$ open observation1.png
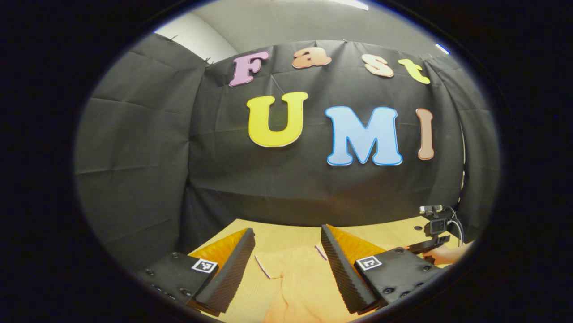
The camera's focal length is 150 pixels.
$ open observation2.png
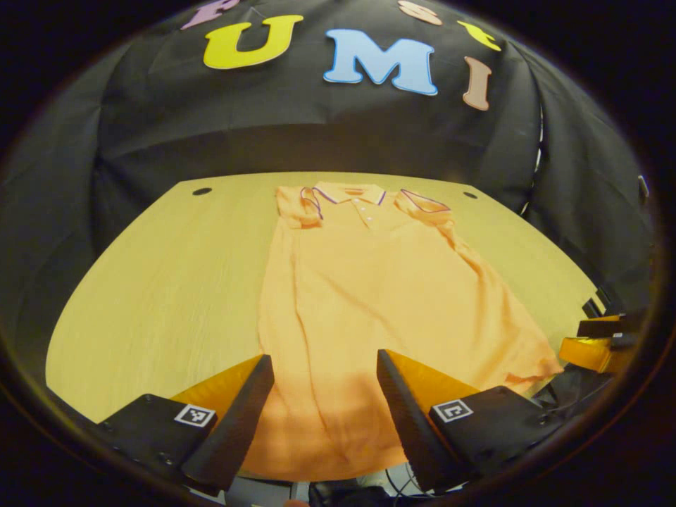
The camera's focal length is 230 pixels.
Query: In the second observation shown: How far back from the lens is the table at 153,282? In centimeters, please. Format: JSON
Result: {"answer_cm": 24.3}
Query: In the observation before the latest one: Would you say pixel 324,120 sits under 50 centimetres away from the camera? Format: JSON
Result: {"answer": false}
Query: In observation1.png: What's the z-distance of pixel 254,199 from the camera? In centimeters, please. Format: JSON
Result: {"answer_cm": 76.7}
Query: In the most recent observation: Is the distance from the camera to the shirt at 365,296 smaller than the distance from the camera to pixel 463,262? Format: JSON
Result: {"answer": true}
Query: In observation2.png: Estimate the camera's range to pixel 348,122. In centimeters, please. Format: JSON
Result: {"answer_cm": 61.8}
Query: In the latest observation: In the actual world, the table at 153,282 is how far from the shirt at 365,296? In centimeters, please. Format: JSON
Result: {"answer_cm": 30.1}
